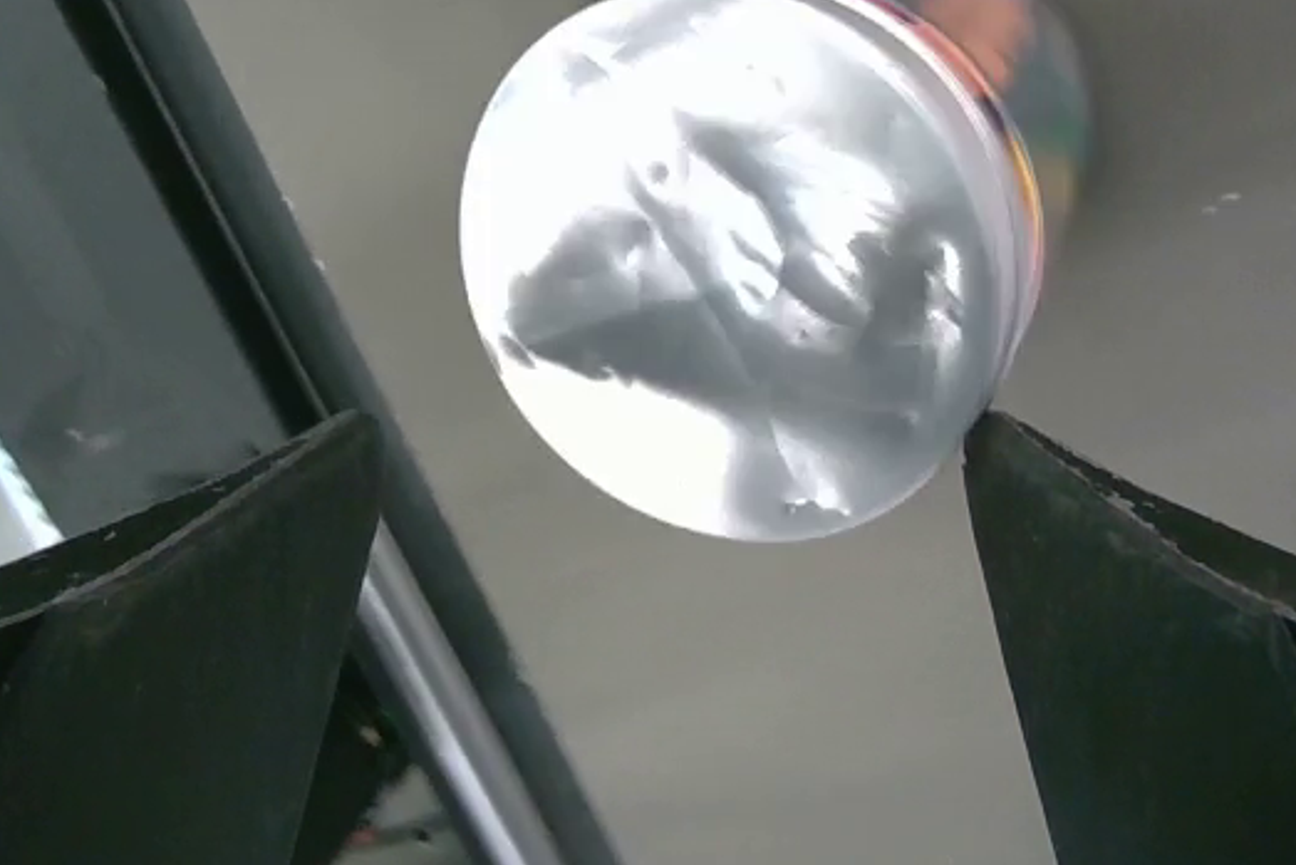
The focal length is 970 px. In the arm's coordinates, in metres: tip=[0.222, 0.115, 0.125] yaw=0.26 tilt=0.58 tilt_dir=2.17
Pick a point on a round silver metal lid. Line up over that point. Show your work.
Round silver metal lid: pixel (737, 249)
Spot straight below the gripper: (672, 439)
Error right in the image ≈ 0.011 m
Error up in the image ≈ 0.032 m
Image right, in the arm's axes = (cos(yaw), sin(yaw)) = (cos(0.26), sin(0.26)) = (0.966, 0.257)
Image up, in the arm's axes = (-sin(yaw), cos(yaw)) = (-0.257, 0.966)
Move = error right * image right + error up * image up = 0.011 * (0.966, 0.257) + 0.032 * (-0.257, 0.966) = (0.002, 0.034) m
New position = tip + move = (0.222, 0.115) + (0.002, 0.034) = (0.224, 0.149) m
Length of the move = sqrt(0.002^2 + 0.034^2) = 0.034 m
Lined up to begin with (within 0.02 m)? 0.034 >= 0.02, so no
